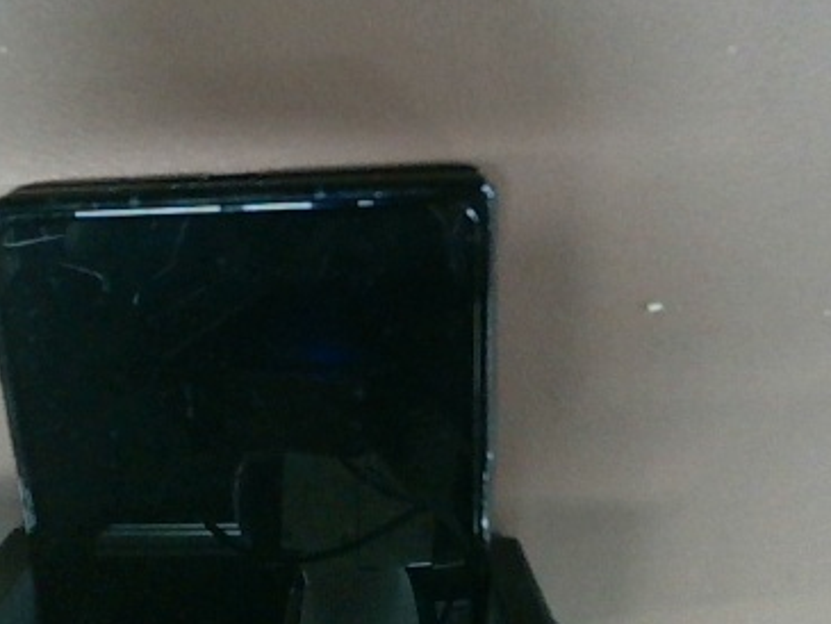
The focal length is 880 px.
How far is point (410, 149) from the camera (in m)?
0.129
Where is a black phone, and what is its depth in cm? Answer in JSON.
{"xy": [247, 360], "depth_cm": 12.6}
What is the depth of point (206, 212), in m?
0.120
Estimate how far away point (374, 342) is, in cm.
12.5
